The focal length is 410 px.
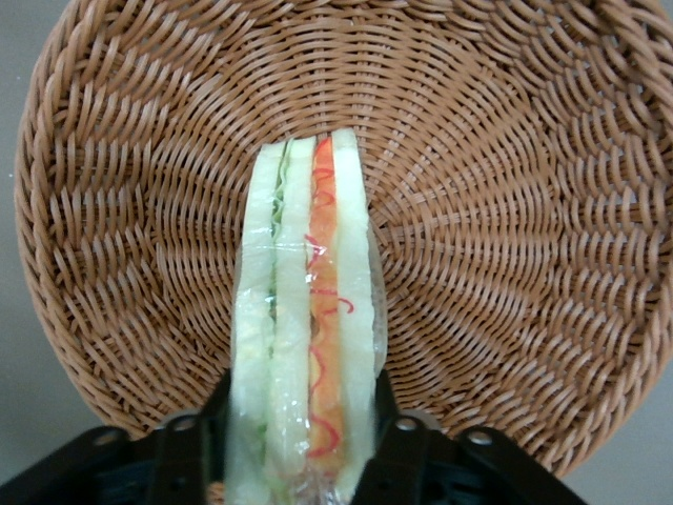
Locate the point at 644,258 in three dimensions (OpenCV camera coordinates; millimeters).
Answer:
(131, 0, 174)

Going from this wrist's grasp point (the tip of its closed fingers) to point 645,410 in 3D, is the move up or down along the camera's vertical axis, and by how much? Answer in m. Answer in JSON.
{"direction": "down", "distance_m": 0.040}

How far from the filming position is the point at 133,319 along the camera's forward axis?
21.4 centimetres

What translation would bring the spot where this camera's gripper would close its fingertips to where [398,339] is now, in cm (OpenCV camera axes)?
(4.4, -0.8, 6.1)

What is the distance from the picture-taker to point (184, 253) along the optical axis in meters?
0.221

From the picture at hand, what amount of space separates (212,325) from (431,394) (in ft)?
0.424

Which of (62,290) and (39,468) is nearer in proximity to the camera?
(39,468)

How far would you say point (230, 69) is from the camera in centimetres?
19.8

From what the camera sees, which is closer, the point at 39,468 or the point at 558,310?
the point at 39,468

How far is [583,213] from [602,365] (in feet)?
0.236

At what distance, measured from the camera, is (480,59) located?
192 millimetres

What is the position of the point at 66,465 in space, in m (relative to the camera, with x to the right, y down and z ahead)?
(-0.065, 0.050, 0.097)

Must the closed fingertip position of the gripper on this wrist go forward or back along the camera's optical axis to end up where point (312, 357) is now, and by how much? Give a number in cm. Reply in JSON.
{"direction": "back", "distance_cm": 2.4}

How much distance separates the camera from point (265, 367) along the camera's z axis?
0.139 metres

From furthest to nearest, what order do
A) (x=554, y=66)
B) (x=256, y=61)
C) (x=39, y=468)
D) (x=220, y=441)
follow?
(x=256, y=61), (x=554, y=66), (x=220, y=441), (x=39, y=468)

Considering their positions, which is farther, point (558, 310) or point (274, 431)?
point (558, 310)

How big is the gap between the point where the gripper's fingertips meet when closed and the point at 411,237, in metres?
0.095

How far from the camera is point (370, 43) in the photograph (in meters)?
0.194

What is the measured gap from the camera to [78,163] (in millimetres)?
185

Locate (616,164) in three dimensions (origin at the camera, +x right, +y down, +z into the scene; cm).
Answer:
(12.0, -4.0, 17.5)

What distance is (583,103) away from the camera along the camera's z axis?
0.176 metres

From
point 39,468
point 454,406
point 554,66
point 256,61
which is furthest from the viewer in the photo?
point 454,406

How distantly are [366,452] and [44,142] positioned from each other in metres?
0.178

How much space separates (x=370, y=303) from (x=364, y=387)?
0.097 ft

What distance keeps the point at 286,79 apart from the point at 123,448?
0.168 metres

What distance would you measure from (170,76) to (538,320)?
0.733 feet

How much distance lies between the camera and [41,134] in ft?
0.551
